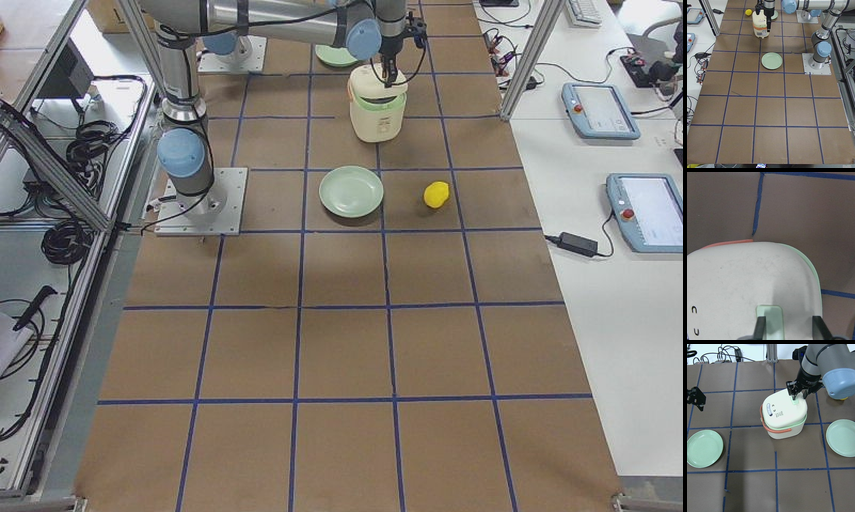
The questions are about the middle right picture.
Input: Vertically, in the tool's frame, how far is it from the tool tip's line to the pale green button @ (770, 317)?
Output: A correction of 8 millimeters up.
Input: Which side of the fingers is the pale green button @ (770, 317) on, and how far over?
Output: From here, 18 millimeters to the left.
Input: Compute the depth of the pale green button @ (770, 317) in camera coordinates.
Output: Roughly 162 millimeters.
